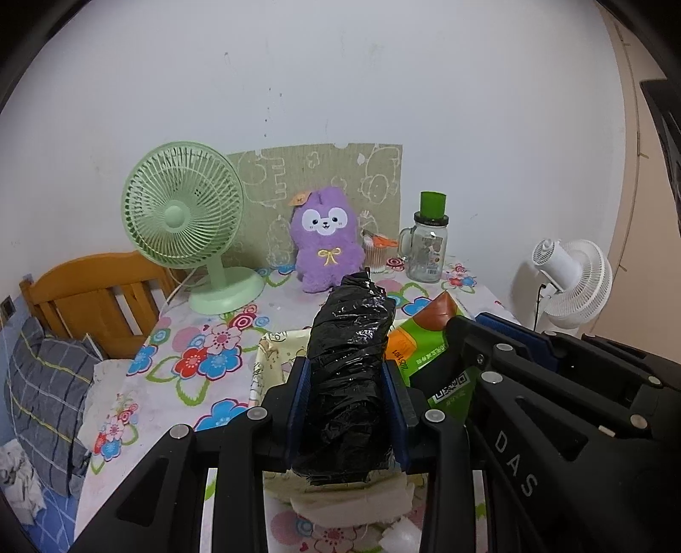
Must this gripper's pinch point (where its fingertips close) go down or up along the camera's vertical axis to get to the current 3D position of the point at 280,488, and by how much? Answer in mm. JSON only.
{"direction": "down", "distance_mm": 100}

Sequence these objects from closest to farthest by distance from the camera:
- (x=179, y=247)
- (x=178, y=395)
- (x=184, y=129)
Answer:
(x=178, y=395) < (x=179, y=247) < (x=184, y=129)

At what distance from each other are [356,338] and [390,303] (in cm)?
2.8

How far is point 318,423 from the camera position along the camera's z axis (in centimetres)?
9.2

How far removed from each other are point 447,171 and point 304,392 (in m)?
0.643

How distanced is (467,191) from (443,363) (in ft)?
2.032

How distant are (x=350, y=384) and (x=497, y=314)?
1.464ft

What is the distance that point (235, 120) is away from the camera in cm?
44.1

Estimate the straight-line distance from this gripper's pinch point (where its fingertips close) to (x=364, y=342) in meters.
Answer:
0.020

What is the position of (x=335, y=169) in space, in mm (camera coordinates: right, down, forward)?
(-17, -285, 537)

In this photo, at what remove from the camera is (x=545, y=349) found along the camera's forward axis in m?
0.091

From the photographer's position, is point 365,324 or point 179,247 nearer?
point 365,324

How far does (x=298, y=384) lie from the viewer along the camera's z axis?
94 millimetres

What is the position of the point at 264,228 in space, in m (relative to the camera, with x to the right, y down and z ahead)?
(-0.186, -0.163, 0.586)

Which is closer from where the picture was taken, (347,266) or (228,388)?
(228,388)

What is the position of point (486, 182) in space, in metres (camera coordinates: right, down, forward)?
(0.384, -0.310, 0.580)

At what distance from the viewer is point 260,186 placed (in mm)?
534

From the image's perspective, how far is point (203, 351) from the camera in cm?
38.4

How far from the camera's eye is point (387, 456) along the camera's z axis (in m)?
0.088

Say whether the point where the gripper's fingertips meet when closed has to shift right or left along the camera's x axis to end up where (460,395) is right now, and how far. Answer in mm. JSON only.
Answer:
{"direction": "right", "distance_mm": 59}

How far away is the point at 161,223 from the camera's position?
318 mm

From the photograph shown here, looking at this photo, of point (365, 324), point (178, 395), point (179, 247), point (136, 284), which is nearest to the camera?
point (365, 324)

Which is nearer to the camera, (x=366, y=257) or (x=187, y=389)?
(x=187, y=389)

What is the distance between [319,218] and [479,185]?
0.438 m

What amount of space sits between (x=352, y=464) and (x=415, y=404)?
32mm

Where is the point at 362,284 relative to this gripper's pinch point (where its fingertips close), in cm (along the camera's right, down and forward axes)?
(1.1, -4.2, 0.9)

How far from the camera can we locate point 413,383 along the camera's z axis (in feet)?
0.457
